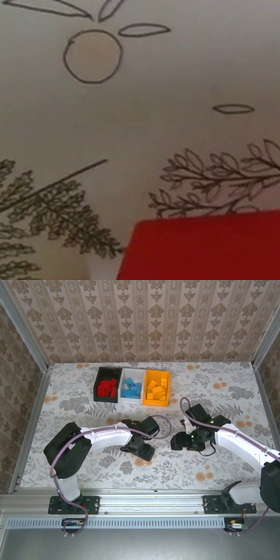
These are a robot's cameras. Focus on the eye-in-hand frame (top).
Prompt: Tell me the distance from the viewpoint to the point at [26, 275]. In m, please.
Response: 0.100 m

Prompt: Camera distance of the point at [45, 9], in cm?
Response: 8.2 cm

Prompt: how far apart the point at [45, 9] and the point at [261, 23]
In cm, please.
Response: 3.0 cm

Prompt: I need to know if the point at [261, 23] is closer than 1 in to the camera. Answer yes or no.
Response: no

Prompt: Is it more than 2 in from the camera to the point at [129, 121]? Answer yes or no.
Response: yes

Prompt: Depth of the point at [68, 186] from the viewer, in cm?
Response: 9.2 cm

